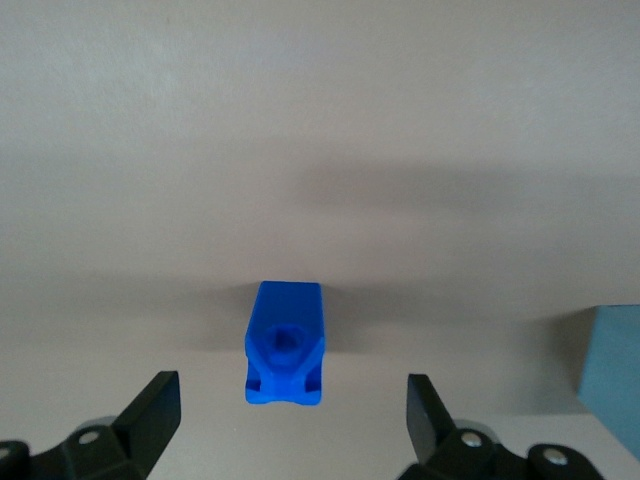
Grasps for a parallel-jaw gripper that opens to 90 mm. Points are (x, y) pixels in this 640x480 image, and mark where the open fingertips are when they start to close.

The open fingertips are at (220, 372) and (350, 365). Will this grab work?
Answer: Yes

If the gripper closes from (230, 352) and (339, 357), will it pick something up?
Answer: Yes

